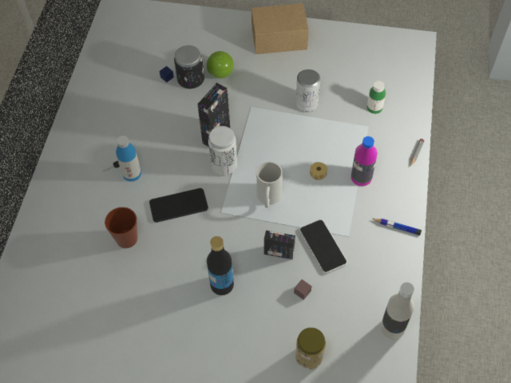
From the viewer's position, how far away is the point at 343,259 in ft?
6.347

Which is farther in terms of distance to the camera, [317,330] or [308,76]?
[308,76]

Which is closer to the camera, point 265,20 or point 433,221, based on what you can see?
point 265,20

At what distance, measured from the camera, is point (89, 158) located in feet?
6.977

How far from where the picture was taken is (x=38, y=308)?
6.191ft

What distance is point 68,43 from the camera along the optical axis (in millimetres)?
2228

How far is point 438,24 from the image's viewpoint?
10.532 feet

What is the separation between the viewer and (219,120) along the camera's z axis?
2.079 m

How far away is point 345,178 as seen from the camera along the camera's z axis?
207.6 centimetres

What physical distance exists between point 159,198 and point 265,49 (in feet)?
1.975

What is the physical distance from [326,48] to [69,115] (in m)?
0.808

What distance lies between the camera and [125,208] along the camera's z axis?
1927 millimetres

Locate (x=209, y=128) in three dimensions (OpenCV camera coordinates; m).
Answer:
(-0.125, -0.173, 2.053)

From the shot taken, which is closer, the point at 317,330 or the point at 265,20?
the point at 317,330

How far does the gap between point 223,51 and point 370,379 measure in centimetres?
104.8

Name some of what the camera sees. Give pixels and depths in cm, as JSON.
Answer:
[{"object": "mug", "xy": [269, 189], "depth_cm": 195.5}, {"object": "box", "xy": [213, 111], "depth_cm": 201.7}]

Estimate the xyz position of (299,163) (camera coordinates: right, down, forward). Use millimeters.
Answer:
(124, -79, 2105)

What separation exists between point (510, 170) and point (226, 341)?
1.485 metres
